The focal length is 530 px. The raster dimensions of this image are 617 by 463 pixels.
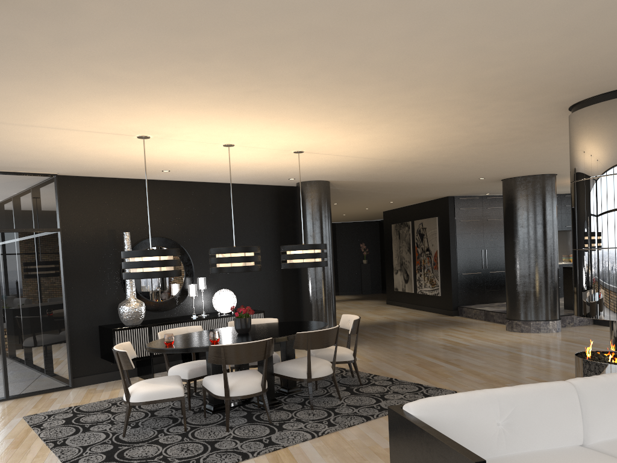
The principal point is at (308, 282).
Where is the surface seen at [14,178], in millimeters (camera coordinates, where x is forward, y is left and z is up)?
(6447, 3561, 1264)

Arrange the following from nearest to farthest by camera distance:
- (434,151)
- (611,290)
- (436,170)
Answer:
(611,290)
(434,151)
(436,170)

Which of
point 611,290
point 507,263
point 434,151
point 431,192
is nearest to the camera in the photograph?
point 611,290

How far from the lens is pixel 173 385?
483 cm

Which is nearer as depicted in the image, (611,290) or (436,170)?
(611,290)

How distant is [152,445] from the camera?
4.51m

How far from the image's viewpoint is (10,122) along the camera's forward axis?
4.25 metres

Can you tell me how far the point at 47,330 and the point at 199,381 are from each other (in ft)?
6.56

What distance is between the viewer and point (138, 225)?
24.2 ft

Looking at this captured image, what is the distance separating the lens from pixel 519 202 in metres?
9.28

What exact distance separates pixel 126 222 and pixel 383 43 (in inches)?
204

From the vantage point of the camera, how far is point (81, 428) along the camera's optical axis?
508cm

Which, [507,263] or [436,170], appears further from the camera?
[507,263]

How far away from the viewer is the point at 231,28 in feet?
8.99

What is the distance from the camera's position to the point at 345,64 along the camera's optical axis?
11.0 ft

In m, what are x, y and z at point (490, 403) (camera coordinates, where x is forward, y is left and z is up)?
(2.70, -0.93, -0.62)

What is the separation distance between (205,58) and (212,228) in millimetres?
5037

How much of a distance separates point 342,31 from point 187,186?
534cm

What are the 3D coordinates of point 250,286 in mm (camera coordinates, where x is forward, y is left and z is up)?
(8489, 918, -57)

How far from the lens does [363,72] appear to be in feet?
11.5

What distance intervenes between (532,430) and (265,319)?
13.8 ft

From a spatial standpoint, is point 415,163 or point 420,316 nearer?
point 415,163

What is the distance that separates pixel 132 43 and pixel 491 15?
6.22 feet
